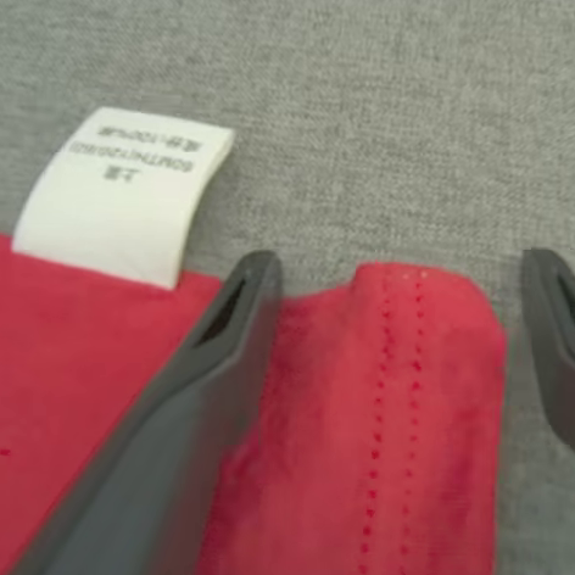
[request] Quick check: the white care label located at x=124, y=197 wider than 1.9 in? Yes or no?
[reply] no
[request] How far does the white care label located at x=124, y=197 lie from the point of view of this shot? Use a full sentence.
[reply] The camera is separated from the white care label located at x=124, y=197 by 9.7 cm.
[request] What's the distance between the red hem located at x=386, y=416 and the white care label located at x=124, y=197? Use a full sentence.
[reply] Measured in 3D, the distance from the red hem located at x=386, y=416 to the white care label located at x=124, y=197 is 5.4 cm.
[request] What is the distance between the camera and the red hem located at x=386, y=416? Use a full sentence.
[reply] The distance between the lens and the red hem located at x=386, y=416 is 8.6 cm.
